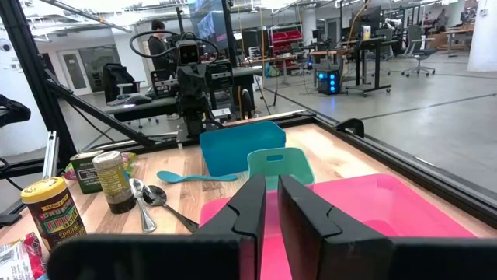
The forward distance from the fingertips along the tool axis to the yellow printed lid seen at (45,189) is 19.1 cm.
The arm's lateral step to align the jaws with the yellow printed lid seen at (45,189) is 27.8 cm left.
